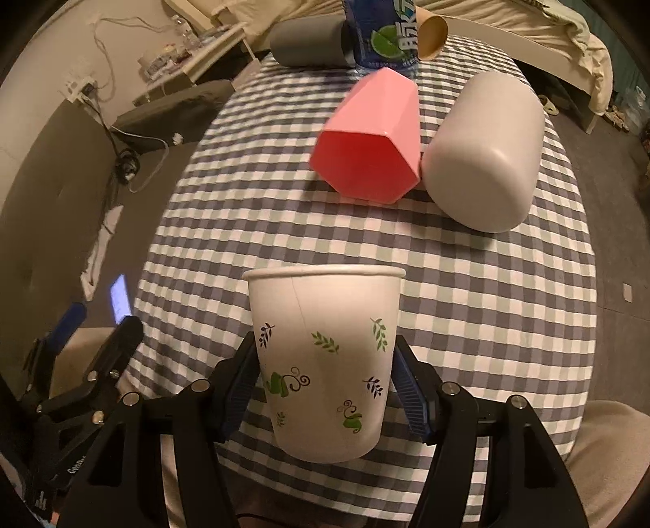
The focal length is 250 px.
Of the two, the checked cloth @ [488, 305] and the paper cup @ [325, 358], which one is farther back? checked cloth
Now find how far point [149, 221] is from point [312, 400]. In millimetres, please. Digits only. 653
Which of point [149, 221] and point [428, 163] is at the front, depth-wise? point [428, 163]
